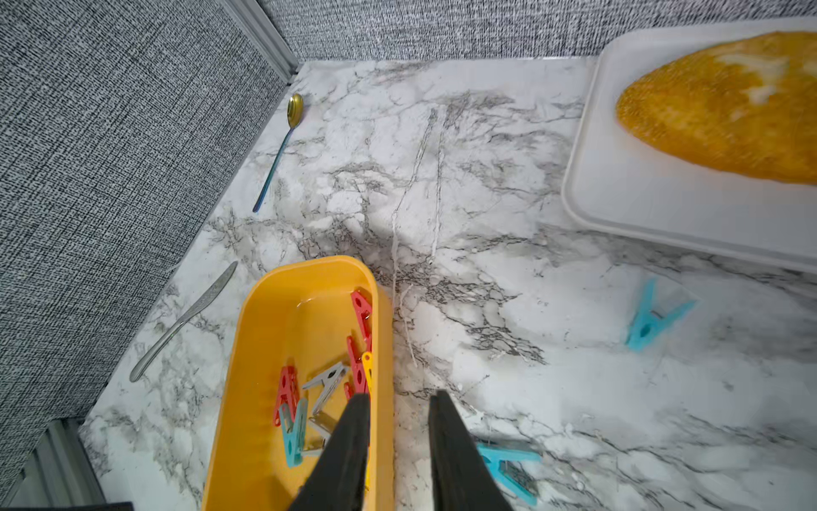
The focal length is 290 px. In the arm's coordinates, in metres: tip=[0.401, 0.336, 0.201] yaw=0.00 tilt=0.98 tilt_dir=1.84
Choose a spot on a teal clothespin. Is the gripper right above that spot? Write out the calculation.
Teal clothespin: pixel (495, 455)
Spot straight below the gripper: (477, 407)
Offset right in the picture ~ 0.011 m
Offset up in the picture ~ -0.030 m
Picture right, in the arm's axes = (cos(yaw), sin(yaw)) = (cos(0.00), sin(0.00)) = (1.000, 0.000)
Picture up, in the arm's axes = (-sin(yaw), cos(yaw)) = (0.000, 1.000)
Move = offset right * picture right + offset up * picture up = 0.011 * (1.000, 0.000) + (-0.030) * (0.000, 1.000) = (0.011, -0.030) m
Goal = tip + move = (0.401, 0.336) + (0.011, -0.030) = (0.412, 0.306) m
Distance to move = sqrt(0.011**2 + (-0.030)**2) = 0.032 m
Lined up (within 0.02 m)? 0.032 >= 0.02, so no
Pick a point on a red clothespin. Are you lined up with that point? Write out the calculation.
Red clothespin: pixel (287, 386)
Spot straight below the gripper: (477, 407)
Offset right in the picture ~ -0.198 m
Offset up in the picture ~ 0.018 m
Picture right, in the arm's axes = (cos(yaw), sin(yaw)) = (cos(0.00), sin(0.00)) = (1.000, 0.000)
Picture up, in the arm's axes = (-sin(yaw), cos(yaw)) = (0.000, 1.000)
Move = offset right * picture right + offset up * picture up = -0.198 * (1.000, 0.000) + 0.018 * (0.000, 1.000) = (-0.198, 0.018) m
Goal = tip + move = (0.401, 0.336) + (-0.198, 0.018) = (0.203, 0.354) m
Distance to move = sqrt((-0.198)**2 + 0.018**2) = 0.199 m
Lined up (within 0.02 m)? 0.199 >= 0.02, so no
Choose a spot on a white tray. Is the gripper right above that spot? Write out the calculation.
White tray: pixel (634, 192)
Spot straight below the gripper: (477, 407)
Offset right in the picture ~ 0.160 m
Offset up in the picture ~ 0.162 m
Picture right, in the arm's axes = (cos(yaw), sin(yaw)) = (cos(0.00), sin(0.00)) = (1.000, 0.000)
Picture up, in the arm's axes = (-sin(yaw), cos(yaw)) = (0.000, 1.000)
Move = offset right * picture right + offset up * picture up = 0.160 * (1.000, 0.000) + 0.162 * (0.000, 1.000) = (0.160, 0.162) m
Goal = tip + move = (0.401, 0.336) + (0.160, 0.162) = (0.561, 0.498) m
Distance to move = sqrt(0.160**2 + 0.162**2) = 0.228 m
Lined up (within 0.02 m)? 0.228 >= 0.02, so no
